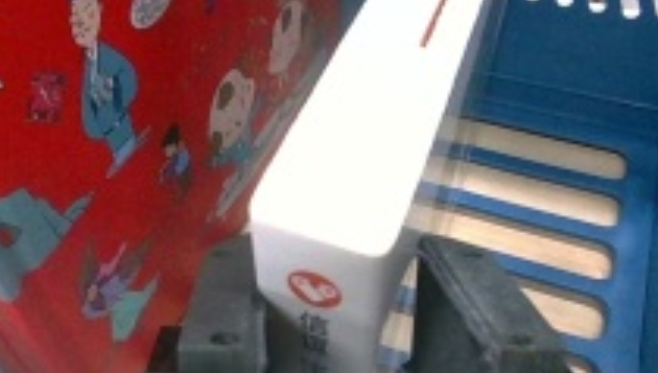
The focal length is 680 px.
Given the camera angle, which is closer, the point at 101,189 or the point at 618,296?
the point at 101,189

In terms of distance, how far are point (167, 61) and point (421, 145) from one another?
0.11 metres

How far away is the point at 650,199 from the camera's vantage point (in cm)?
25.0

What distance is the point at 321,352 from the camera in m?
0.08

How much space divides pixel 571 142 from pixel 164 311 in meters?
0.17

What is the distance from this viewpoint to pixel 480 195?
0.820 ft

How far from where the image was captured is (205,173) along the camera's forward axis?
0.20 meters

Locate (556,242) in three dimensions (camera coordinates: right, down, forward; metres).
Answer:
(0.078, 0.020, 0.240)

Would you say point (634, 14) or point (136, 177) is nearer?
point (136, 177)

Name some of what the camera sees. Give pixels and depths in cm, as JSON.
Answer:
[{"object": "thin white book", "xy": [371, 111], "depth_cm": 7.7}]

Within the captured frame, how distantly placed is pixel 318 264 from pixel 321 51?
8.07 inches

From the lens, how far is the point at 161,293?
0.20 m

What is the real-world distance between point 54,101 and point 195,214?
0.08m

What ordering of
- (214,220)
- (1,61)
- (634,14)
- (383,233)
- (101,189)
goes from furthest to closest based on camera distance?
(634,14)
(214,220)
(101,189)
(1,61)
(383,233)

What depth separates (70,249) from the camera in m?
0.15

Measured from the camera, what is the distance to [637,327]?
0.21 meters

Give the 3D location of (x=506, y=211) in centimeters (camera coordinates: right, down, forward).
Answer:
(6.2, 0.9, 24.6)

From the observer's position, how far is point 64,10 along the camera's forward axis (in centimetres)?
12.6
